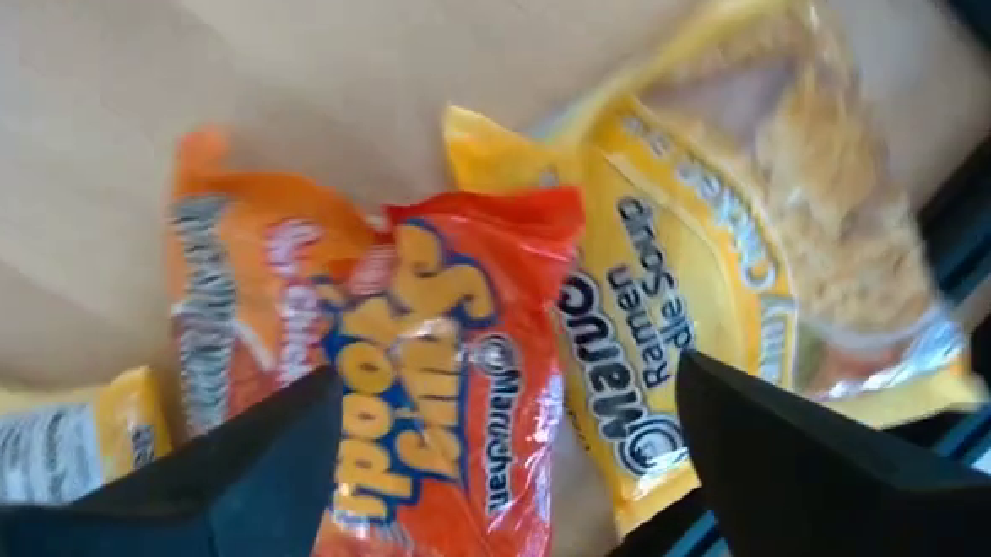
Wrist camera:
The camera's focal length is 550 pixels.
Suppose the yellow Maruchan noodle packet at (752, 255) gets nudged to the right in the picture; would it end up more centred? no
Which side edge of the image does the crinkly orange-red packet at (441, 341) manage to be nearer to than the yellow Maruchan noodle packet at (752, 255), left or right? left
